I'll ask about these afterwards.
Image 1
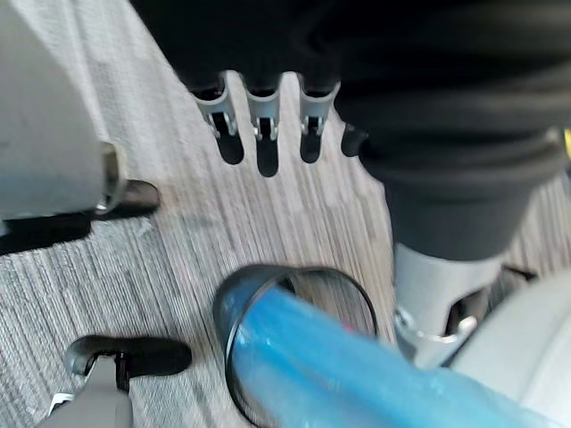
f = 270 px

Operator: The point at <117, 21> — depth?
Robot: About 46 cm.
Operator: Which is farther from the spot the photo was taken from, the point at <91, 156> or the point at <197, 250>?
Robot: The point at <197, 250>.
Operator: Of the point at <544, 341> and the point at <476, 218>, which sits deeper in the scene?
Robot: The point at <544, 341>.
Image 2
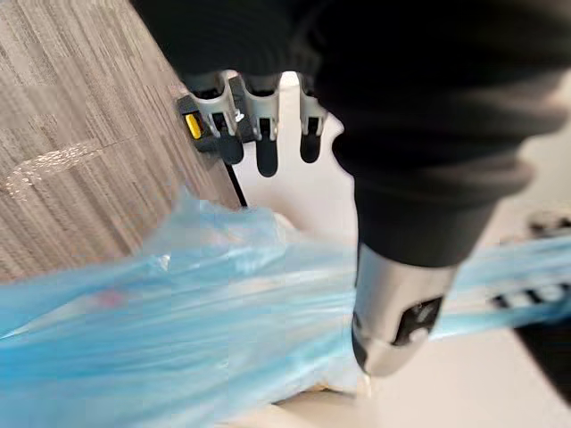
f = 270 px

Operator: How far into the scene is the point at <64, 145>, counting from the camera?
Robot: About 77 cm.
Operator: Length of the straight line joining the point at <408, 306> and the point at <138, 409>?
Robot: About 12 cm.
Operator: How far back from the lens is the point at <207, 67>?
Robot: About 7 cm.
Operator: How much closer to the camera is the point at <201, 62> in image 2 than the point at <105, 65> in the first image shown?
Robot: 38 cm.
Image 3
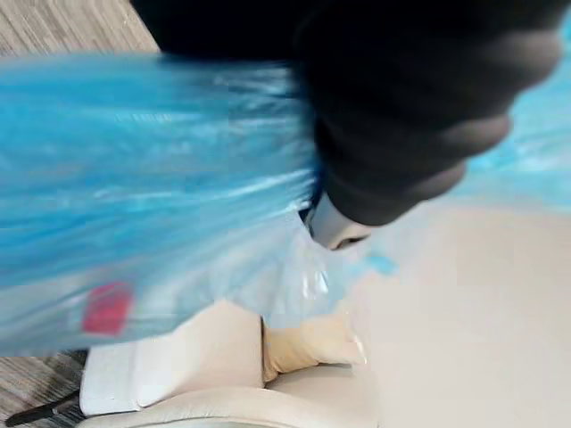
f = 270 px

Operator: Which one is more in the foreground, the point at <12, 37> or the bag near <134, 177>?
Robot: The bag near <134, 177>.
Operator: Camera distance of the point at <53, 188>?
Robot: About 8 cm.
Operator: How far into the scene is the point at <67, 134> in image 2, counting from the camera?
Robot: About 78 cm.
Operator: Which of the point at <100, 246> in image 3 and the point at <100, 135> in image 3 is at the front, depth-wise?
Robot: The point at <100, 135> in image 3.
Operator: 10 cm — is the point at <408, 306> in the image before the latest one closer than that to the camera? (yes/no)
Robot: Yes.
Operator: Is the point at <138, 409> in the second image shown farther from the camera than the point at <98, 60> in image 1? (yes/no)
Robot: No.
